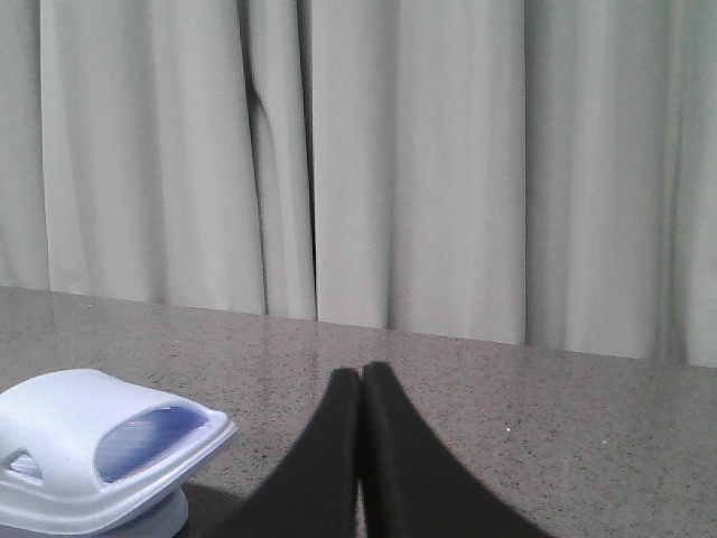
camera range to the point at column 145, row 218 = 31in
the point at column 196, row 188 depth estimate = 29in
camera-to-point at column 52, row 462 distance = 10in
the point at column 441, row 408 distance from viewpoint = 19in
